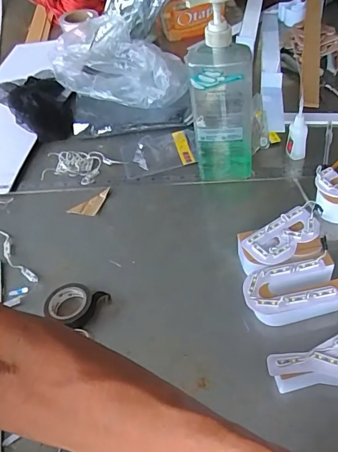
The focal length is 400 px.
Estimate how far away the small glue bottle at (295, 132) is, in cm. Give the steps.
Edges: (302, 95), (295, 160)
Physical size ≈ 11.3 cm
Apparent size = √((302 − 295)² + (160 − 95)²) = 65 px
Depth = focal length × physical size / apparent size = 400 × 11.3 / 65 = 69.5 cm
